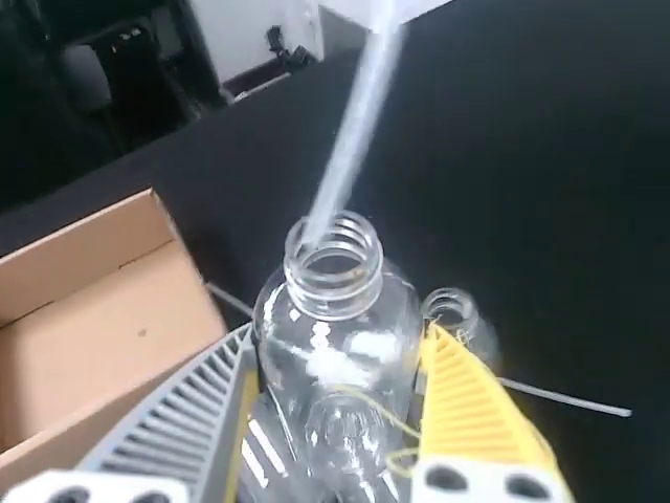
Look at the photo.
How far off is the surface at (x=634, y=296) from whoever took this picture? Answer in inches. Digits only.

11.5

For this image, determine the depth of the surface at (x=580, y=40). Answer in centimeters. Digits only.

46.7

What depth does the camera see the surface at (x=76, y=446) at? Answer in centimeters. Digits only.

25.0

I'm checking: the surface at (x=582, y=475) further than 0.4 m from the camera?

no

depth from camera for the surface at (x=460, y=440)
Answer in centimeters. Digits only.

8.8

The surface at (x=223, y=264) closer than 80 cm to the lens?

yes

